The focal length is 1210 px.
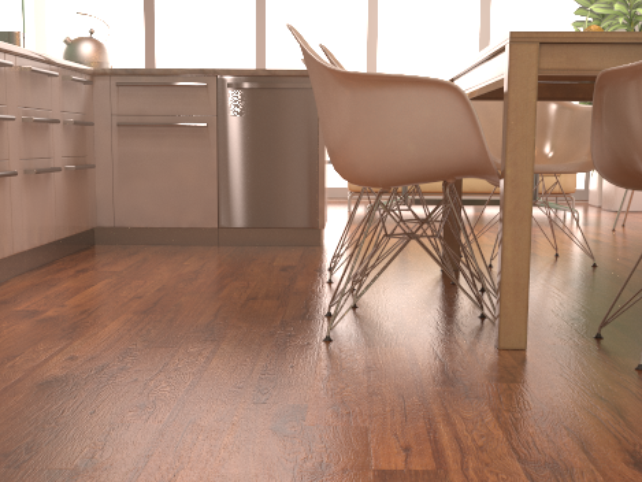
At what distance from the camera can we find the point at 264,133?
630cm

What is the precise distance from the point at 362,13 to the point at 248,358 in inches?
340

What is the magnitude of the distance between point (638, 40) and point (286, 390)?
130 cm

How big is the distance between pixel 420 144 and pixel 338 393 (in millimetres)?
918

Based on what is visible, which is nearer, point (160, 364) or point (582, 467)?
point (582, 467)

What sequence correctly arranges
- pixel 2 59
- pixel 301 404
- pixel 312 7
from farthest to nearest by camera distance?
1. pixel 312 7
2. pixel 2 59
3. pixel 301 404

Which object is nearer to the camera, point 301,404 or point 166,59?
point 301,404

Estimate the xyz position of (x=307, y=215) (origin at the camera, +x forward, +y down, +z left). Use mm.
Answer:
(6334, -127, 71)

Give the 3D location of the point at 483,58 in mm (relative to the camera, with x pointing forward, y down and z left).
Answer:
(3718, -542, -488)

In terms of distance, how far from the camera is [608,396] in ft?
8.52

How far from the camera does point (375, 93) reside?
324 centimetres

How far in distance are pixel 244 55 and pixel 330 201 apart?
1.57m

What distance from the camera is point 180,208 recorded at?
635cm

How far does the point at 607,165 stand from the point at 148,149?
346 cm

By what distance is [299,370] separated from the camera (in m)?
2.87

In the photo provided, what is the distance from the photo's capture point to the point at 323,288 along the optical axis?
4.53m

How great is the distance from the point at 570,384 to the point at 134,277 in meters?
2.50

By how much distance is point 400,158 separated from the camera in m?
3.29

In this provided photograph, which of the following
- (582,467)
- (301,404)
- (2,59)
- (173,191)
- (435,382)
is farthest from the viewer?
(173,191)

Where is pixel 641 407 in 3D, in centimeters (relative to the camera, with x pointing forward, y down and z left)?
(249, 34, -66)

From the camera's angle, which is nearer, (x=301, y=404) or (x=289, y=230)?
(x=301, y=404)

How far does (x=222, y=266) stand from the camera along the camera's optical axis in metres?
5.31

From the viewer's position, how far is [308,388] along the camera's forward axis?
266cm
